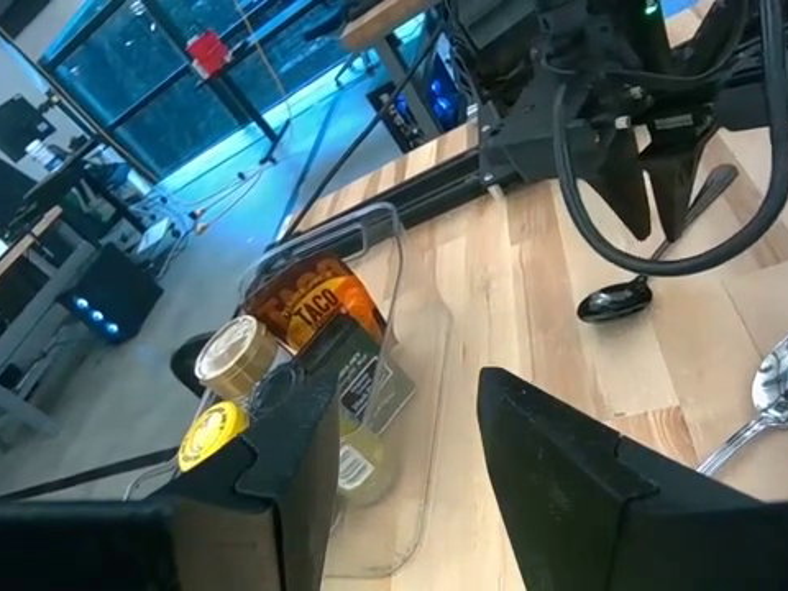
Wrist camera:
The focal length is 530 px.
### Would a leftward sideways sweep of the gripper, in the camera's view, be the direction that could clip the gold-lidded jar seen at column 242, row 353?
yes

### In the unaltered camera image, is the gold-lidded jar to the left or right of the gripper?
left

